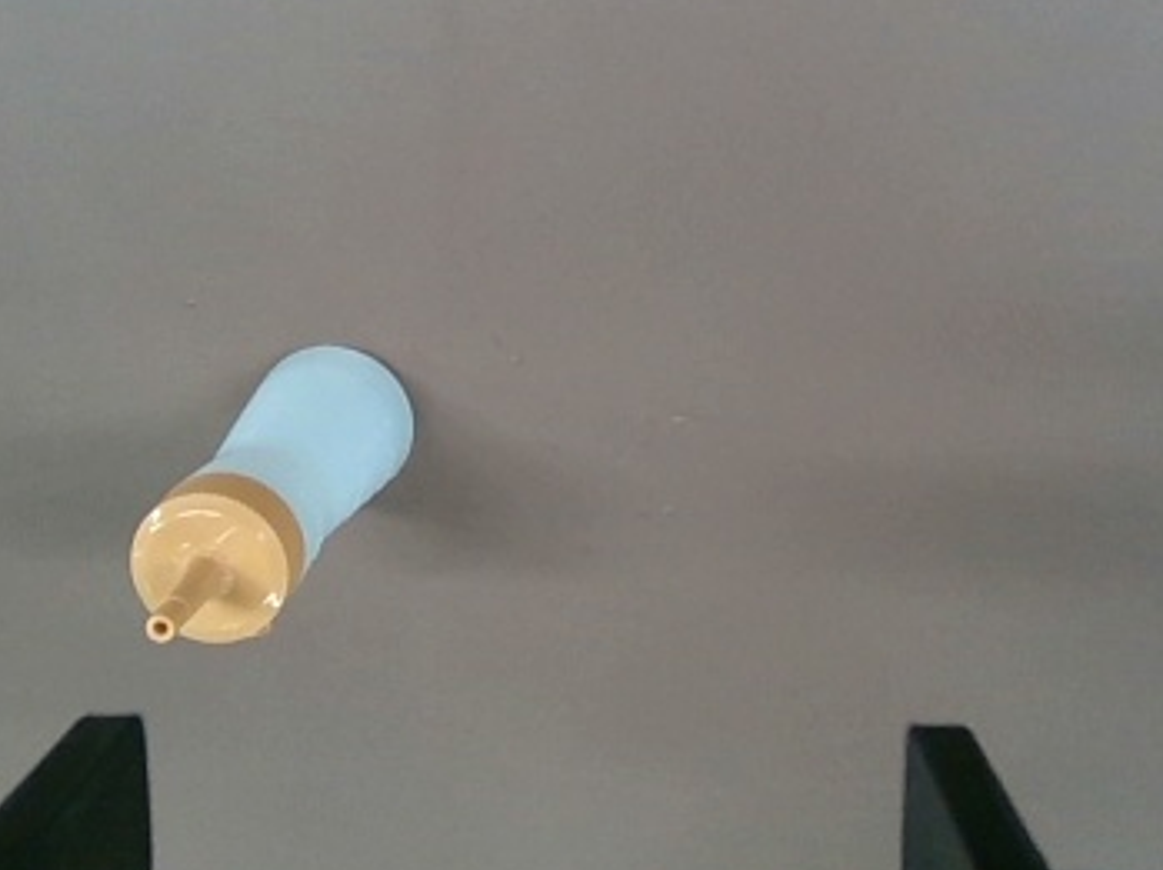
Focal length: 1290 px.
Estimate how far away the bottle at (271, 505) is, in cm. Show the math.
Real size ≈ 4.8 cm
Edges: (213, 457), (321, 546)
Size in pixels = √((321 − 213)² + (546 − 457)²) = 140 px
Depth = focal length × real size / size in pixels = 1290 × 4.8 / 140 = 44.2 cm
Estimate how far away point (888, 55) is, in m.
0.528
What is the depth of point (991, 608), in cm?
57.7
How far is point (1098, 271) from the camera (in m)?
0.543
